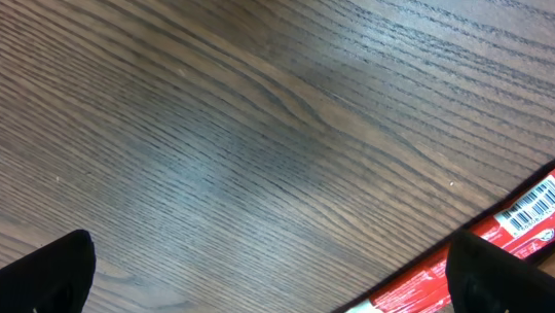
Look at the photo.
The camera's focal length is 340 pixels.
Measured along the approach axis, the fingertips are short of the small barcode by 6.2 centimetres.
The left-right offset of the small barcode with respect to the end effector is 14.1 centimetres to the right.
